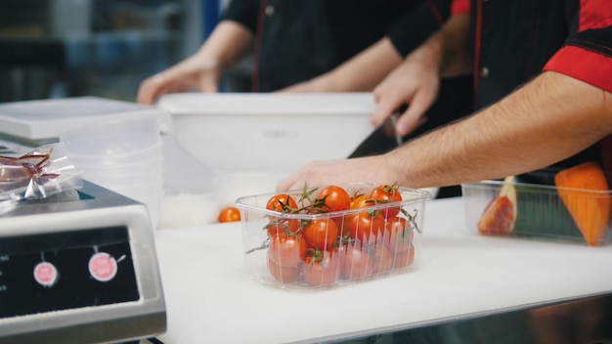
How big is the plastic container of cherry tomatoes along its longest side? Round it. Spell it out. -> Nineteen centimetres
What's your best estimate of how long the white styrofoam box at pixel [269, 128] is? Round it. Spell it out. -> Thirty centimetres
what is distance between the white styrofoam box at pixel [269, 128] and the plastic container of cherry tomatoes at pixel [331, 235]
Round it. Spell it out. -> Fifty-nine centimetres
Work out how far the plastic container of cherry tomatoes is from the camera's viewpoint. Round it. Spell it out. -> One hundred twenty-five centimetres
